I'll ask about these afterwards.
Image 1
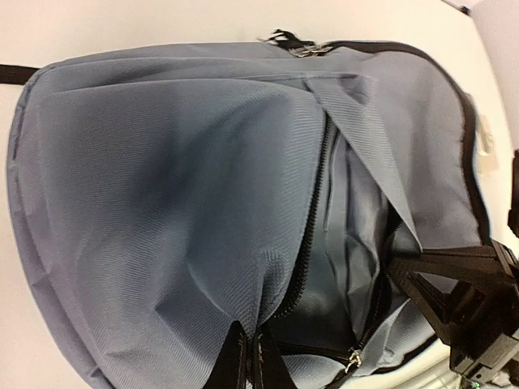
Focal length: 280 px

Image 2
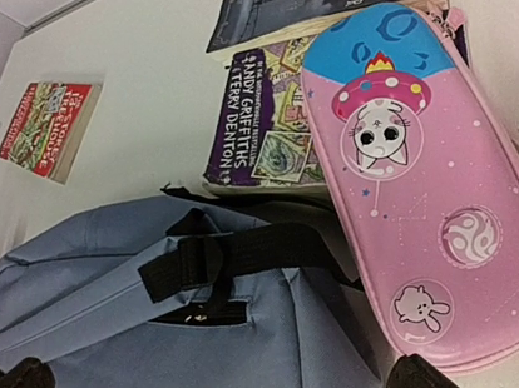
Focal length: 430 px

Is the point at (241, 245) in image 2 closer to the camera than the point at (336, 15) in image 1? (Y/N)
Y
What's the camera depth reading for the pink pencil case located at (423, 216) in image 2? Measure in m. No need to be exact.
approx. 0.21 m
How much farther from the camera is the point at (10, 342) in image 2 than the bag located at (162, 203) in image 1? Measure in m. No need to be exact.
0.16 m
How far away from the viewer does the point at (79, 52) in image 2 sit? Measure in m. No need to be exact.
approx. 0.57 m
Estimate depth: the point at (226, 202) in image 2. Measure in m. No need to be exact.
approx. 0.33 m
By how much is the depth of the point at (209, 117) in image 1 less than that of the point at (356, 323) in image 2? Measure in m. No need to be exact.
0.04 m
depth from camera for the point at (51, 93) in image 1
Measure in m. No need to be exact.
approx. 0.20 m
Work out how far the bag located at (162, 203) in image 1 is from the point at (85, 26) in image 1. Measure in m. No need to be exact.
approx. 0.24 m
